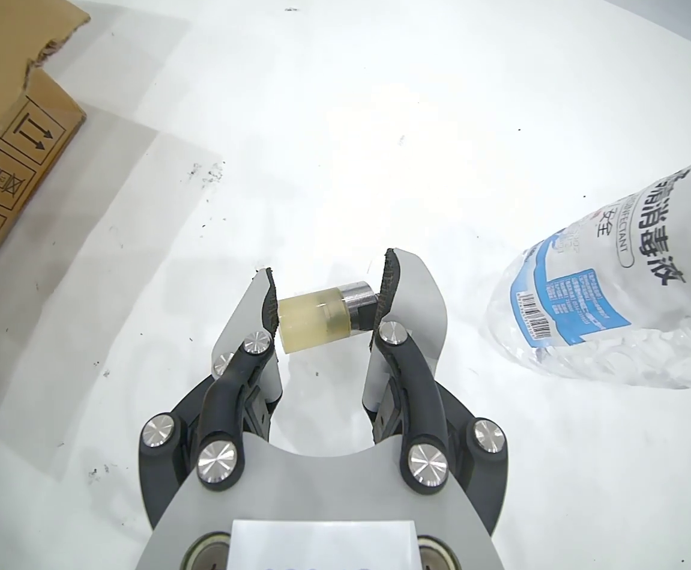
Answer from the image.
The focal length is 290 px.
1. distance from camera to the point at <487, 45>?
0.99 meters.
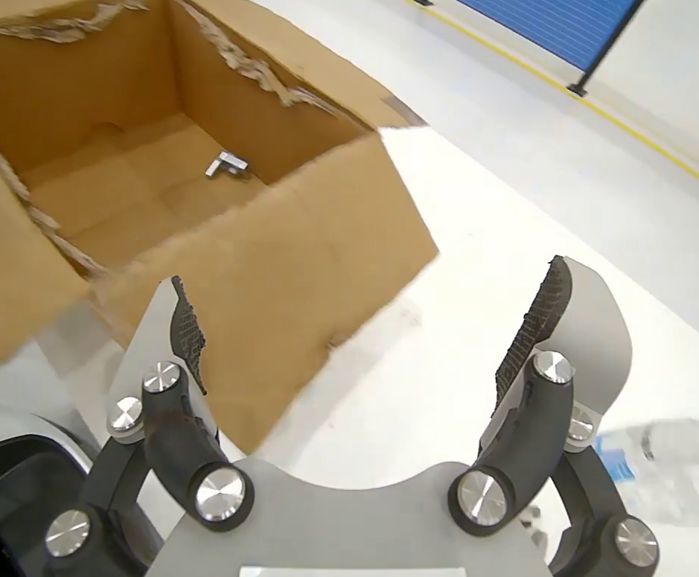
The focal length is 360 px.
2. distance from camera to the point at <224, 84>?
0.38 meters.
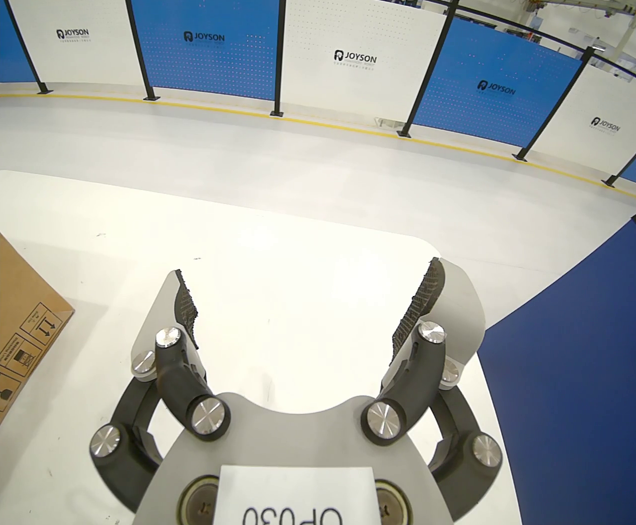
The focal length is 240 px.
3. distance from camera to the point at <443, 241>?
1.53 meters.
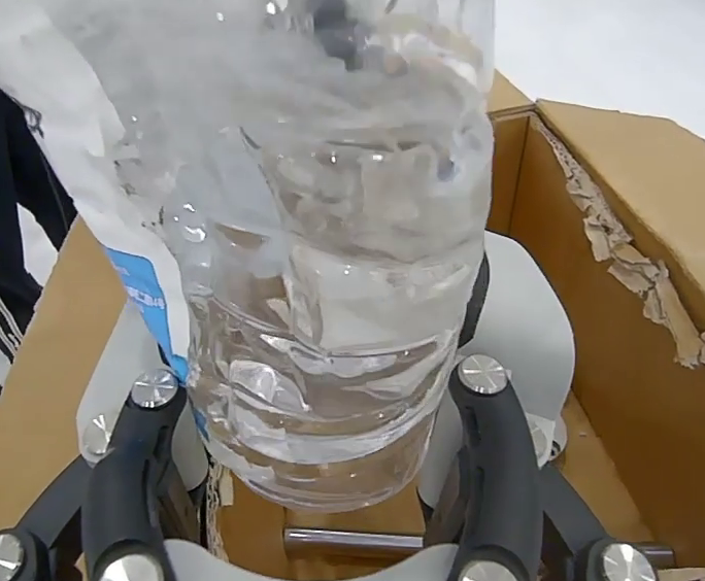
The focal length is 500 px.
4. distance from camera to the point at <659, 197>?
0.28 meters.
